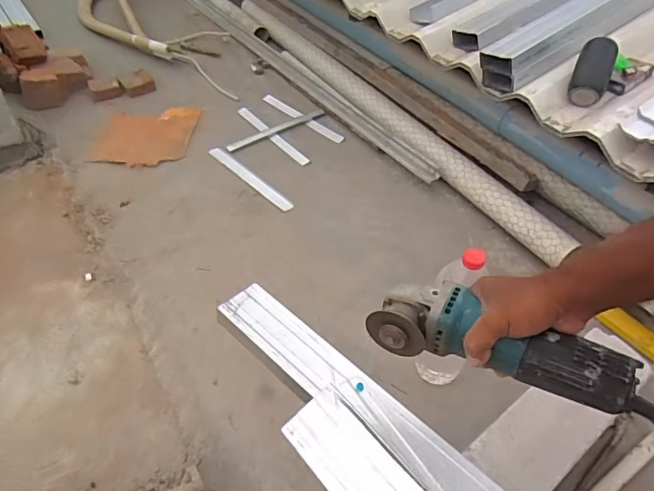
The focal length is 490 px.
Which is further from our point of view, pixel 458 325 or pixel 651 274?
pixel 458 325

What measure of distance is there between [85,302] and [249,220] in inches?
15.52

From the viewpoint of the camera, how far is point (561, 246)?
3.399ft

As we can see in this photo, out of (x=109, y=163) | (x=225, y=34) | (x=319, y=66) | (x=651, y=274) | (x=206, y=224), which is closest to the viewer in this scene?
(x=651, y=274)

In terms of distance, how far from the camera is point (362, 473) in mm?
511

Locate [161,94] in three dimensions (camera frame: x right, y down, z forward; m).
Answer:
(-0.515, -0.472, 1.538)

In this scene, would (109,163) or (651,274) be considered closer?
(651,274)

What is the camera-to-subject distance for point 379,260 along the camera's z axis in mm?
1091

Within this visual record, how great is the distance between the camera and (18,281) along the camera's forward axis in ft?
3.376

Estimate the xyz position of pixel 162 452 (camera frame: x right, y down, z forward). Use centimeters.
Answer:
(-26.9, 33.9, 80.6)

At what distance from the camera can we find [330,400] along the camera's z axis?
1.842 feet

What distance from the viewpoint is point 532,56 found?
0.967 metres

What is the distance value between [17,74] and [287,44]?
0.830 metres

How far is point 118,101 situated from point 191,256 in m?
0.697

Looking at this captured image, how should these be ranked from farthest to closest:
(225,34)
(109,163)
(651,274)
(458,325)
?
(225,34), (109,163), (458,325), (651,274)

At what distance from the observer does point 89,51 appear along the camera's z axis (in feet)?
5.729

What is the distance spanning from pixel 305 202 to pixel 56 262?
1.886 feet

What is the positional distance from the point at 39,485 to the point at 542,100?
1.104 metres

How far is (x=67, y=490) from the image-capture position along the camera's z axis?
0.768 m

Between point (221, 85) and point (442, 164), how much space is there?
2.654ft

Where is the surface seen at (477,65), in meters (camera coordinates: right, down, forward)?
(0.319, -0.380, 1.043)

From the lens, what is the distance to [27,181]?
1.251 metres

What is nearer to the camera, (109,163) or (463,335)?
(463,335)
